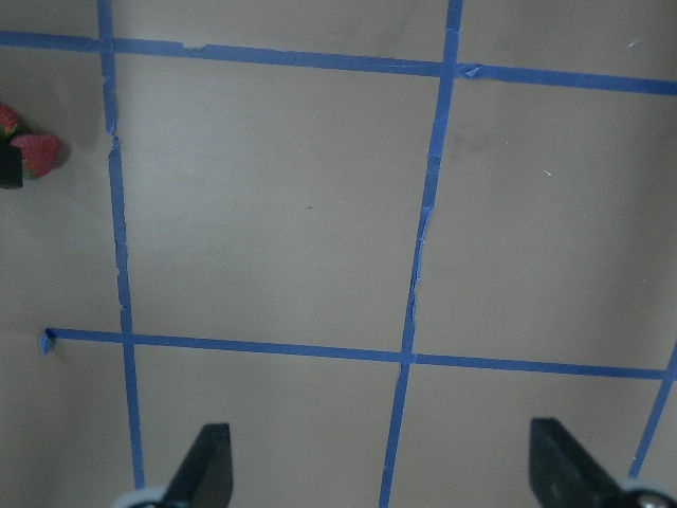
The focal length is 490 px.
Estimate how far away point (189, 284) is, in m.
0.41
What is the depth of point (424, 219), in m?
0.39
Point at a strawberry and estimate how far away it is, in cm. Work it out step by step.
Location: (38, 148)
Edge pixels: (35, 134), (35, 178)
Apparent span = 178 - 134 = 44 px
Physical span: about 3.2 cm
Depth = focal length * physical span / apparent span = 490 * 3.2 / 44 = 35.6 cm
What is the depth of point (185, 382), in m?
0.44
